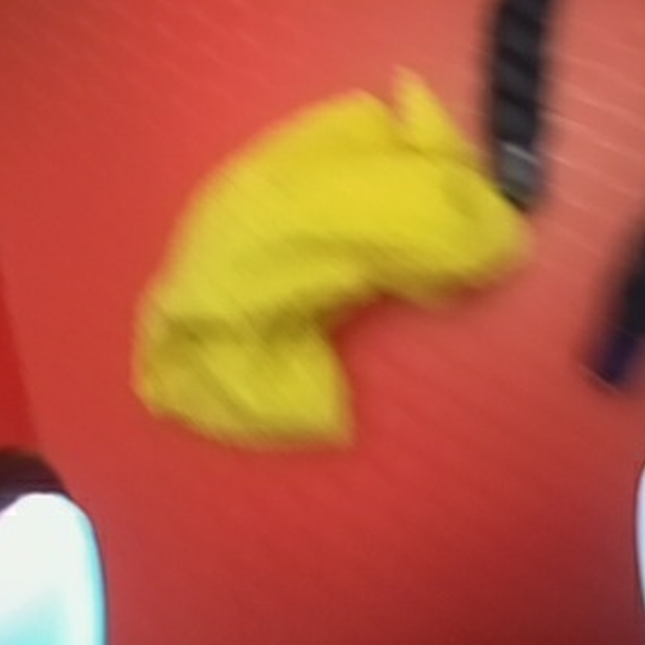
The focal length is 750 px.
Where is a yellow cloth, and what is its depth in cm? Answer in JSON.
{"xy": [362, 200], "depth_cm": 18.7}
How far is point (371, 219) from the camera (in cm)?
18.5
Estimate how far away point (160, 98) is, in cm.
22.2
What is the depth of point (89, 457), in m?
0.213
